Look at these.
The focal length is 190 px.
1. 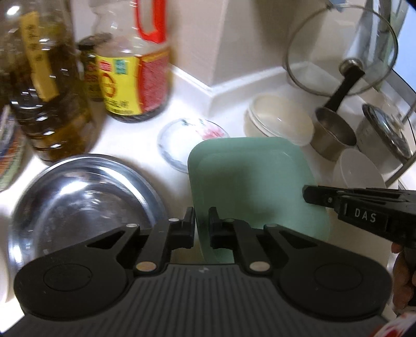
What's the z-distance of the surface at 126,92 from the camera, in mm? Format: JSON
{"result_mm": 244}
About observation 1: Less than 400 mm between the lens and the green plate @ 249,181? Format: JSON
{"result": true}
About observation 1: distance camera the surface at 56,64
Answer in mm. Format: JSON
{"result_mm": 140}
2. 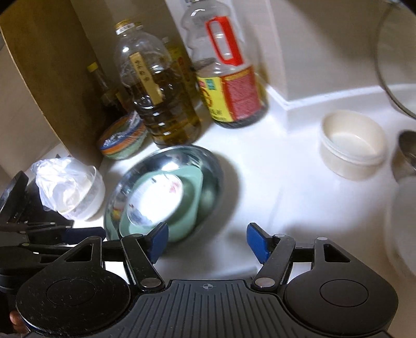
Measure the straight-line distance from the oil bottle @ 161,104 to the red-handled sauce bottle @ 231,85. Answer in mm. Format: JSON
{"result_mm": 129}
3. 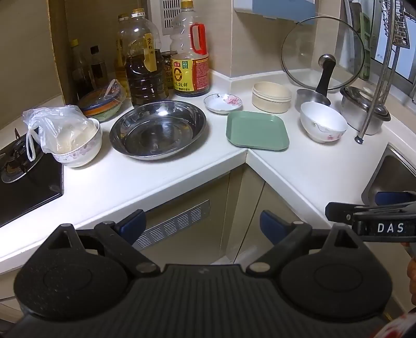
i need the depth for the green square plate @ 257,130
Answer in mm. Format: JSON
{"result_mm": 423}
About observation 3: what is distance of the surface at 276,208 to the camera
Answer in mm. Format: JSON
{"result_mm": 396}
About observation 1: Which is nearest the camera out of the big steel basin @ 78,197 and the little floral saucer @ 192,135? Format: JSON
{"result": "big steel basin"}
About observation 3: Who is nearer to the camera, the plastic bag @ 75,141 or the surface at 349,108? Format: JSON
{"result": "plastic bag @ 75,141"}
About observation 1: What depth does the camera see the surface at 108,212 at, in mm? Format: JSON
{"result_mm": 201}
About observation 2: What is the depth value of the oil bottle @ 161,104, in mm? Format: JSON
{"result_mm": 326}
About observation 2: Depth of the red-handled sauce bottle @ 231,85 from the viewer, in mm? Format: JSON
{"result_mm": 312}
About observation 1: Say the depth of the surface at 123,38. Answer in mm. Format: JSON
{"result_mm": 194}
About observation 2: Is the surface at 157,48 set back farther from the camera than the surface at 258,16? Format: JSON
{"result": true}
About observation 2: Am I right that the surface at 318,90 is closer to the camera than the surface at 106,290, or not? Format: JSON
{"result": false}
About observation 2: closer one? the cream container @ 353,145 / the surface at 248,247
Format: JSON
{"result": "surface at 248,247"}
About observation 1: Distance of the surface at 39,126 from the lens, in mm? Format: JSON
{"result_mm": 164}
